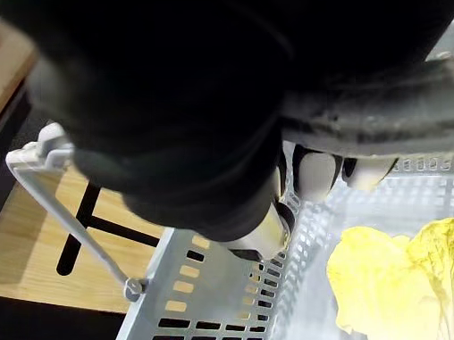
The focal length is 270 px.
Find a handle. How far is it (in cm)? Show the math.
Pixel: (430, 111)
Endpoints: (417, 66), (422, 153)
Apparent size = √((422 - 417)² + (153 - 66)²) = 87 px
Real size ≈ 1.7 cm
Depth = focal length × real size / apparent size = 270 × 1.7 / 87 = 5.3 cm
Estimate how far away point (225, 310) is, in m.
0.266
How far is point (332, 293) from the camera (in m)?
0.309
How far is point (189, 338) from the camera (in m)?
0.230
